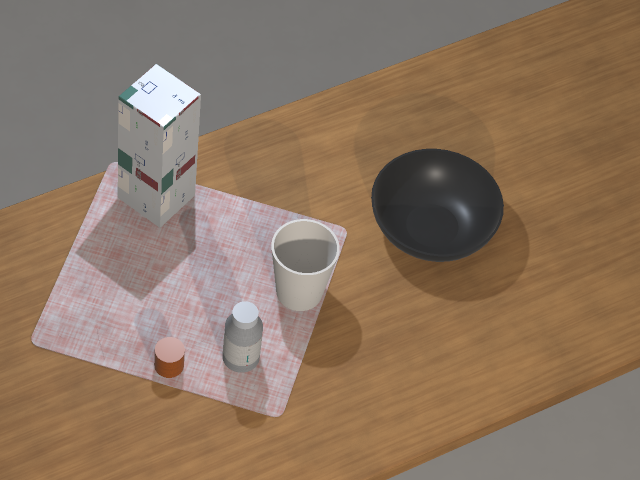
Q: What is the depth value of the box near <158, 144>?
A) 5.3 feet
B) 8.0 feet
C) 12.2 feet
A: B
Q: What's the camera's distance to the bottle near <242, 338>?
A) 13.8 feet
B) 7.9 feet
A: B
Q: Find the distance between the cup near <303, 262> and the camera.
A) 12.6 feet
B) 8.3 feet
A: B
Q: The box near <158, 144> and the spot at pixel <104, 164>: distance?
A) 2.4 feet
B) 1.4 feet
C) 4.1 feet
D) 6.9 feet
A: C
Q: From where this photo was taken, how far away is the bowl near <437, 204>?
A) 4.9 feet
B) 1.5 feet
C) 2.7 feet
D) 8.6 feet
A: D
